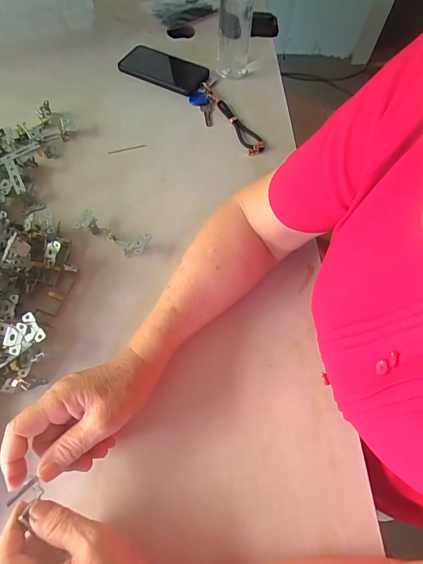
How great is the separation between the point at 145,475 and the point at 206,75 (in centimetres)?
65.1

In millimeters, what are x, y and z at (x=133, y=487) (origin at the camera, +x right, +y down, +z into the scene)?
(-78, 207, 321)

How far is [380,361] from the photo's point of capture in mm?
261

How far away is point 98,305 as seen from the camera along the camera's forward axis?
41.4 cm

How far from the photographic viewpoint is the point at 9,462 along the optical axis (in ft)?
0.872

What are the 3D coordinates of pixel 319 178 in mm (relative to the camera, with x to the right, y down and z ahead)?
(101, -97, 303)

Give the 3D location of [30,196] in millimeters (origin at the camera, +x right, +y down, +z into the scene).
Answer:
(-265, -125, 473)

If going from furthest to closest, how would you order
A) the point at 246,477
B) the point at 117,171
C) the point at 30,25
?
the point at 30,25 → the point at 117,171 → the point at 246,477

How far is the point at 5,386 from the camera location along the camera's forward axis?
34.5cm

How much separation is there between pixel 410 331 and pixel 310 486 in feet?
0.666

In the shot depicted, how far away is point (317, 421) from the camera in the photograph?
0.357 m

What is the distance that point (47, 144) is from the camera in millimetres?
533

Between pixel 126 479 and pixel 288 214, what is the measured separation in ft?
1.052

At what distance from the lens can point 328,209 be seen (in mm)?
315

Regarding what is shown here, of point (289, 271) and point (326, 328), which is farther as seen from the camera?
point (289, 271)

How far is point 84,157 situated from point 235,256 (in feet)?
1.089

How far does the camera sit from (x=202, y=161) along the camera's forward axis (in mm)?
524

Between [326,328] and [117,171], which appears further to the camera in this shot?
[117,171]

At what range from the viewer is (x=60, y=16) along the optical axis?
0.597m

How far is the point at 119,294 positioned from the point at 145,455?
0.636 ft

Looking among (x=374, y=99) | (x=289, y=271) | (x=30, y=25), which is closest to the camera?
(x=374, y=99)

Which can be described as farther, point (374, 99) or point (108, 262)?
point (108, 262)

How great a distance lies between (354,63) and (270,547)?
2.305m
